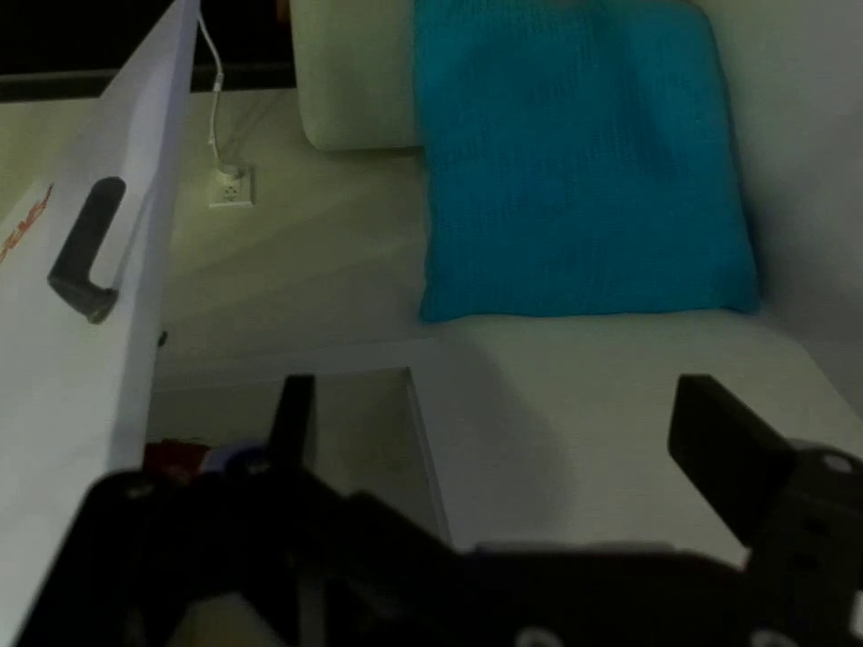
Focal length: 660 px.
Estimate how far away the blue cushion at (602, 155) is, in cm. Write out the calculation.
True size: about 44.9 cm
Opposite edges: (425, 161), (733, 152)
Apparent size = sqrt((733 - 425)^2 + (161 - 152)^2) = 308 px
Distance = focal length * true size / apparent size = 660 * 44.9 / 308 = 96.2 cm
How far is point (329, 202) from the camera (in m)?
1.03
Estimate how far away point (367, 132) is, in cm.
105.6
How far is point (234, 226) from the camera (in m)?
0.98
